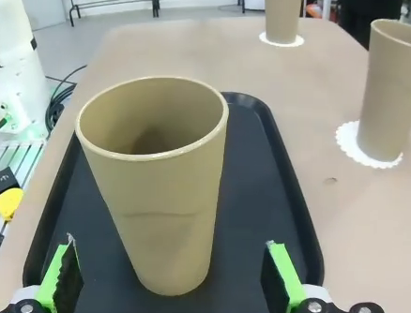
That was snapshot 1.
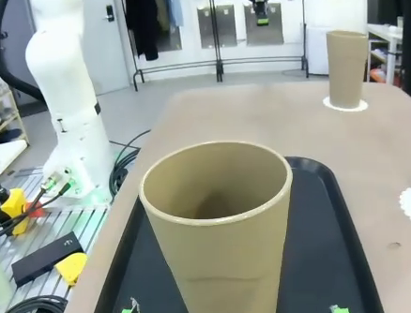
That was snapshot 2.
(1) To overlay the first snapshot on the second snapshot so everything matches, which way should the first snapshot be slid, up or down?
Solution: Down
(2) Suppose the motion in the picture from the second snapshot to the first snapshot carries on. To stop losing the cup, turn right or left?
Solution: Left
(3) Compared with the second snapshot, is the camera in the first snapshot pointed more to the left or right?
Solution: Right
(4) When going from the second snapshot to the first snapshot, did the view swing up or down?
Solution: Down
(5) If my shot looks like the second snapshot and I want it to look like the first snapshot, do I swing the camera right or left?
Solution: Right
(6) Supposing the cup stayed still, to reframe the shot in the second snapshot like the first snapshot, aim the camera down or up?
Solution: Down
